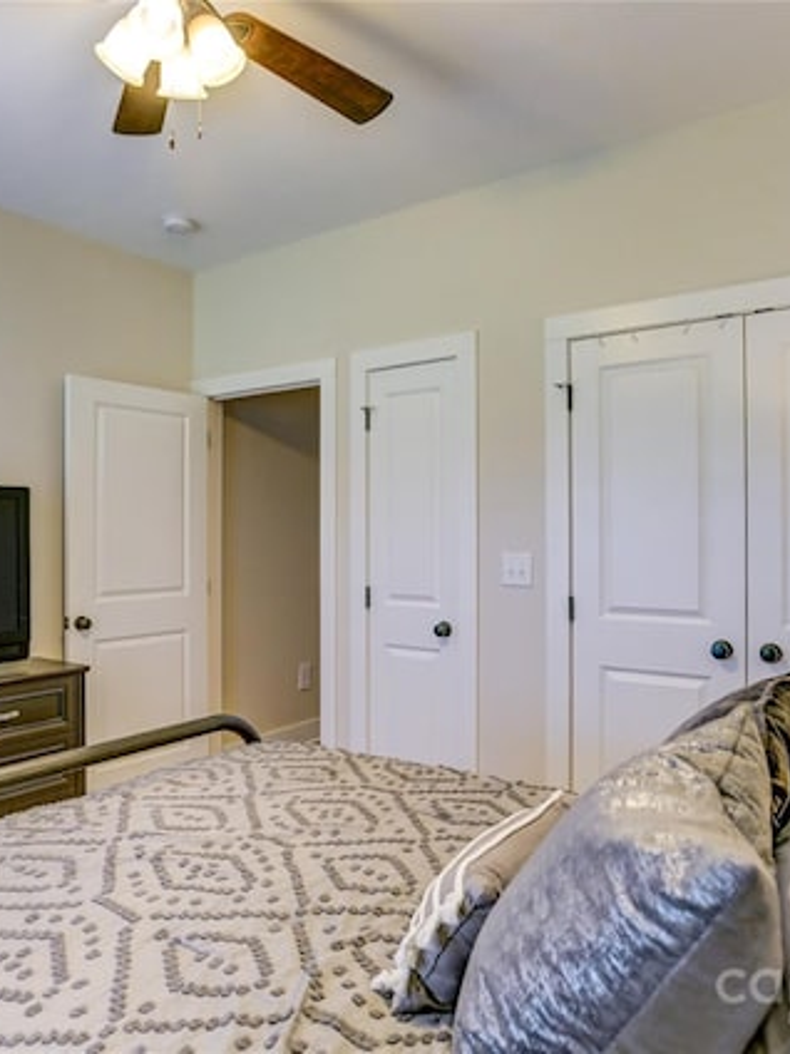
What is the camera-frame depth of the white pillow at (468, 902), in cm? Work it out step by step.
Edge pixels: (555, 790), (426, 1016)
Physical size across the line of sight ≈ 32.6 cm
Size in pixels = sqrt((555 - 426)^2 + (1016 - 790)^2) = 260 px
Focal length ≈ 790 px
Distance = focal length * physical size / size in pixels = 790 * 32.6 / 260 = 99.1 cm
